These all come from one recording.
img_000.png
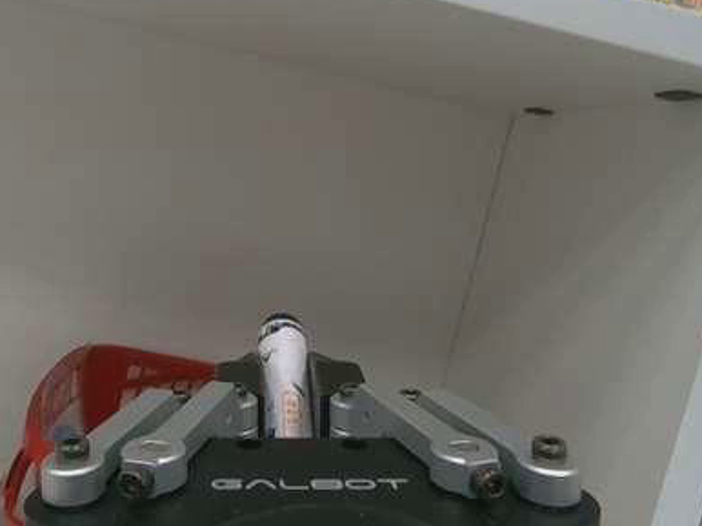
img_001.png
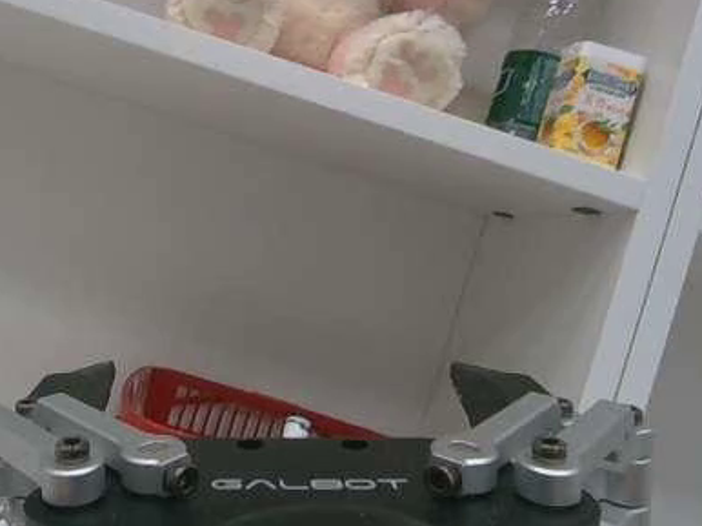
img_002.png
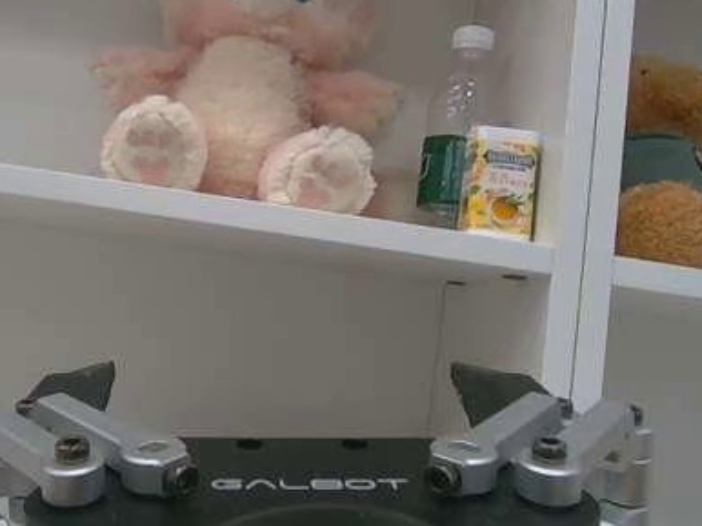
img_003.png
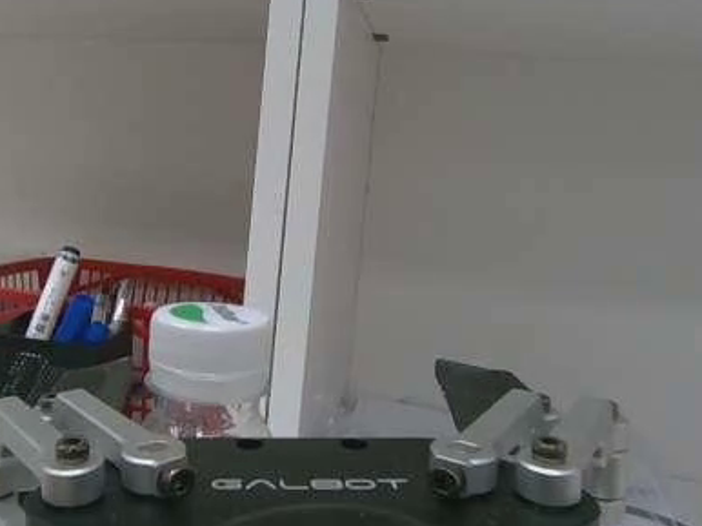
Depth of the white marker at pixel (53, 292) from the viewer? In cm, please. 45 centimeters
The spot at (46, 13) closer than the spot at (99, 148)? yes
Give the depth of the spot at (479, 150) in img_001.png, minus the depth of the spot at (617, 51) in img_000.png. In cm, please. 14 centimeters
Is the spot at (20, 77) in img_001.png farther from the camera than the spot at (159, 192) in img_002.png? yes
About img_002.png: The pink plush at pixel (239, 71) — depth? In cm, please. 54 centimeters
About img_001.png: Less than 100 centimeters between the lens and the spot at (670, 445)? yes
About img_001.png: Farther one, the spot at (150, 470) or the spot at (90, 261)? the spot at (90, 261)
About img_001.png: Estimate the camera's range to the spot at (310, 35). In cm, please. 48 centimeters
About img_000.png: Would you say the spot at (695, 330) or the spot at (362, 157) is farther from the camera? the spot at (362, 157)
